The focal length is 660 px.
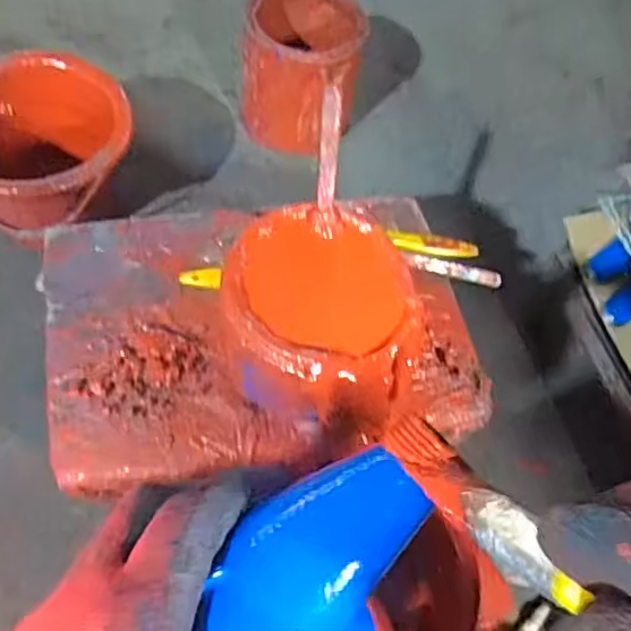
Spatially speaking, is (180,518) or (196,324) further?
(196,324)

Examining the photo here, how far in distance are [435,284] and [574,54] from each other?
79.9 cm

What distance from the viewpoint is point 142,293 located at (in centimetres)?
62.6

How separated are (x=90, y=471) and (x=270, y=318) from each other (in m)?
0.205

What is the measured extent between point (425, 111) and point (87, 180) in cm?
57.4

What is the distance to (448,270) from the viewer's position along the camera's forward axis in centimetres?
67.9

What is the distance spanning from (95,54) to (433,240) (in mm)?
723

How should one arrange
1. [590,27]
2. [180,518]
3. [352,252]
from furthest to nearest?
[590,27] → [352,252] → [180,518]

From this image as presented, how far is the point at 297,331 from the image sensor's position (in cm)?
47.6

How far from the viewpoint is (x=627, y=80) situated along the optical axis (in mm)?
1191

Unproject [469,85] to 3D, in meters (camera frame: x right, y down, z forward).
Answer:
(0.275, -0.411, 1.186)

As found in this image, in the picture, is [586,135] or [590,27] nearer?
[586,135]

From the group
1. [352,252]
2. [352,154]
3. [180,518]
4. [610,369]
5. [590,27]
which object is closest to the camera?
[180,518]

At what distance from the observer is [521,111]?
1125mm

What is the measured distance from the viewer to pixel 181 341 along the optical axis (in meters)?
0.586

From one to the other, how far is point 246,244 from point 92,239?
0.743ft

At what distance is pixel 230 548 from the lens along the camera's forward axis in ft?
0.684

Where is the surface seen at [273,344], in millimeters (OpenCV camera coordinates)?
(-30, 21, 465)

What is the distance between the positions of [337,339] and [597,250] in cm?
41.9

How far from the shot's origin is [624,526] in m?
0.139

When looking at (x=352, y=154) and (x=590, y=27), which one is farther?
(x=590, y=27)

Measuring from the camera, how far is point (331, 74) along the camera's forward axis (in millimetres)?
869

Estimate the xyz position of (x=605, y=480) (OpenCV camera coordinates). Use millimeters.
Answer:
(335, 191, 763)
